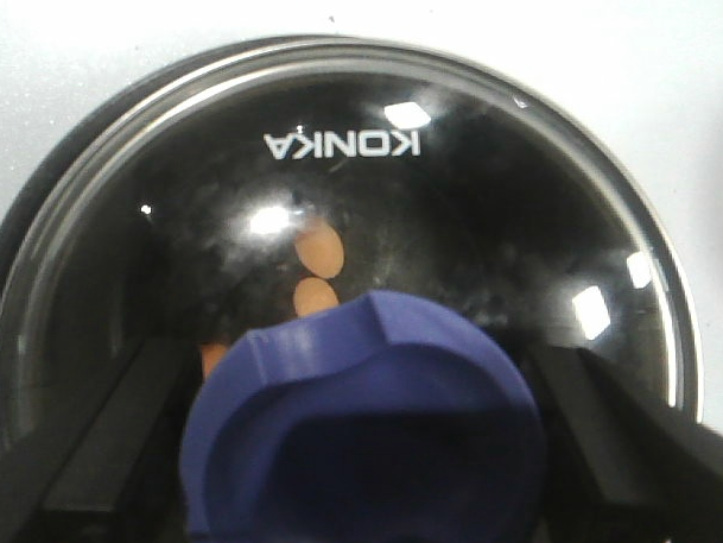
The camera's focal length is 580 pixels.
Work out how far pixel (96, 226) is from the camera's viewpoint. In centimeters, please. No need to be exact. 13
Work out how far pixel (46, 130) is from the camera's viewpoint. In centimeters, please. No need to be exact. 22
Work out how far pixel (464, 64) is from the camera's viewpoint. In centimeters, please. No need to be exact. 14
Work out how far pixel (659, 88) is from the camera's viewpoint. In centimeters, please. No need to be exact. 25
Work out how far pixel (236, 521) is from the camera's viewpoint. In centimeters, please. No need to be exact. 9
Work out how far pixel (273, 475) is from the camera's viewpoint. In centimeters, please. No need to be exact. 9
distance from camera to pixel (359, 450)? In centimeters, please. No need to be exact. 9
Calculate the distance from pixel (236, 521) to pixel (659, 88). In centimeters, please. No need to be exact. 24
